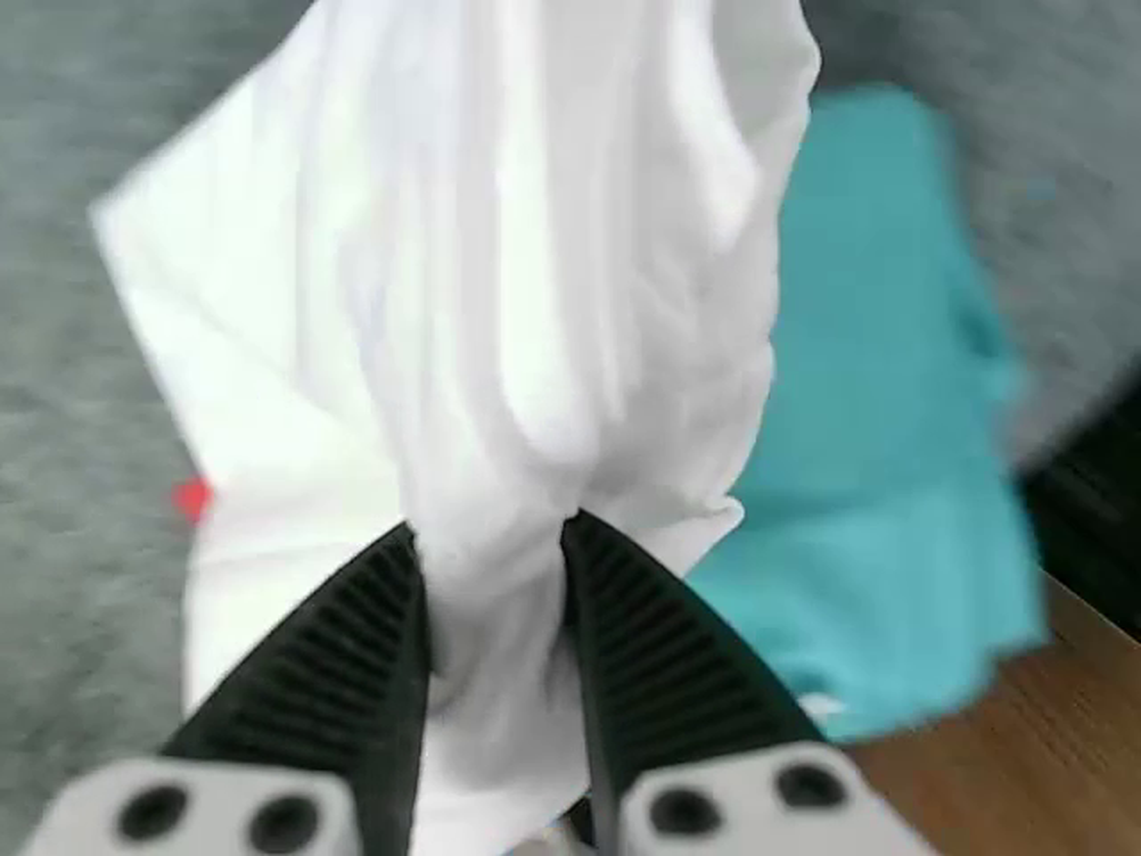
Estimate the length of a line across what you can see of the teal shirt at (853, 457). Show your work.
True size ~ 13.9 cm
Opposite edges: (819, 99), (880, 735)
Size in the image = sqrt((880 - 819)**2 + (735 - 99)**2) = 639 px
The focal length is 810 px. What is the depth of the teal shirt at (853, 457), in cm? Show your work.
Depth = focal length * true size / size in the image = 810 * 13.9 / 639 = 17.6 cm
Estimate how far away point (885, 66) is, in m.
0.219
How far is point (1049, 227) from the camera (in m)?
0.232
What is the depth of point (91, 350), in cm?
24.6
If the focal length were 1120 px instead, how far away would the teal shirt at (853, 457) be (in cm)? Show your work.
Depth = focal length * true size / size in the image = 1120 * 13.9 / 639 = 24.4 cm
